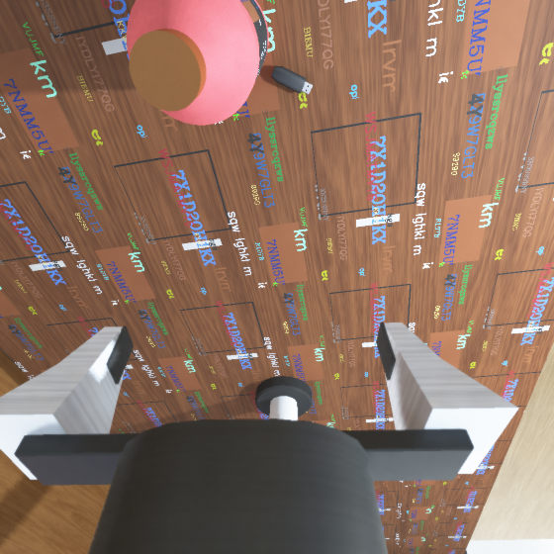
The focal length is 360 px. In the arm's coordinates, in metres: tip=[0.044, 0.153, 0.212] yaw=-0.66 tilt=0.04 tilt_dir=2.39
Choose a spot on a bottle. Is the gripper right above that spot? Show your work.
Bottle: at (181, 62)
Going straight down, the gripper lands at: (276, 138)
Offset right in the image ≈ -0.032 m
Offset up in the image ≈ 0.082 m
Image right, in the arm's axes = (cos(yaw), sin(yaw)) = (cos(-0.66), sin(-0.66)) = (0.790, -0.613)
Image up, in the arm's axes = (-sin(yaw), cos(yaw)) = (0.613, 0.790)
Move = offset right · image right + offset up · image up = -0.032 · (0.790, -0.613) + 0.082 · (0.613, 0.790) = (0.025, 0.084) m
Goal = tip + move = (0.044, 0.153) + (0.025, 0.084) = (0.069, 0.237) m
Length of the move = √(0.025² + 0.084²) = 0.088 m
Lined up (within 0.02 m)? 0.088 ≥ 0.02, so no
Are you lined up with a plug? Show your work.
Plug: at (291, 80)
Going straight down, the gripper lands at: (276, 138)
Offset right in the image ≈ 0.014 m
Offset up in the image ≈ 0.049 m
Image right, in the arm's axes = (cos(yaw), sin(yaw)) = (cos(-0.66), sin(-0.66)) = (0.790, -0.613)
Image up, in the arm's axes = (-sin(yaw), cos(yaw)) = (0.613, 0.790)
Move = offset right · image right + offset up · image up = 0.014 · (0.790, -0.613) + 0.049 · (0.613, 0.790) = (0.041, 0.030) m
Goal = tip + move = (0.044, 0.153) + (0.041, 0.030) = (0.085, 0.183) m
Length of the move = √(0.041² + 0.030²) = 0.051 m
Lined up (within 0.02 m)? 0.051 ≥ 0.02, so no
